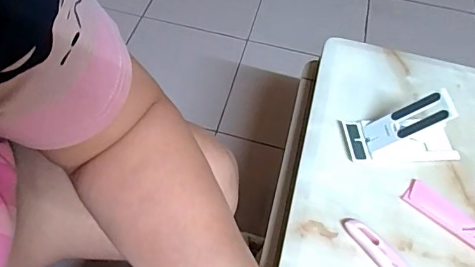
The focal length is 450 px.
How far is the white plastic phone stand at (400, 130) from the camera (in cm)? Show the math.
Edge pixels: (341, 122), (457, 116)
Real size ~ 12.2 cm
Size in the image = sqrt((457 - 341)**2 + (122 - 116)**2) = 116 px
Distance = focal length * real size / size in the image = 450 * 12.2 / 116 = 47.3 cm
